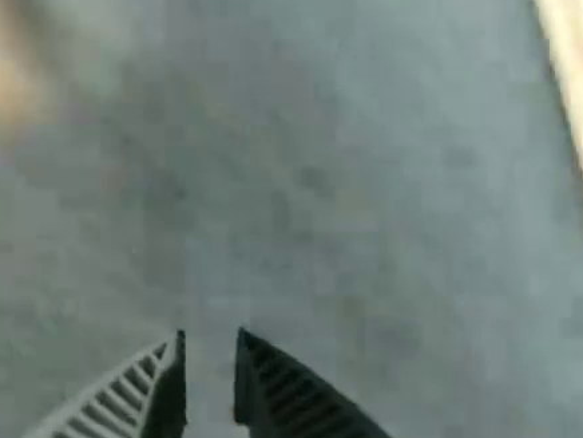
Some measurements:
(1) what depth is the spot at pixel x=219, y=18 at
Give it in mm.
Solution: 113mm
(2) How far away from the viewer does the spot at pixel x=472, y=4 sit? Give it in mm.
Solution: 109mm
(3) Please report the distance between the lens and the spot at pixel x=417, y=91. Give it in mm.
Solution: 112mm
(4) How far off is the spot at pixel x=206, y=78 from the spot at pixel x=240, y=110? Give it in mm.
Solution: 9mm
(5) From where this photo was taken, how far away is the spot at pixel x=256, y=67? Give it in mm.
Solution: 114mm
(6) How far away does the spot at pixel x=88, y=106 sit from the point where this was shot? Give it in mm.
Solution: 118mm
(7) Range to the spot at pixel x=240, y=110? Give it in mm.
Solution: 116mm
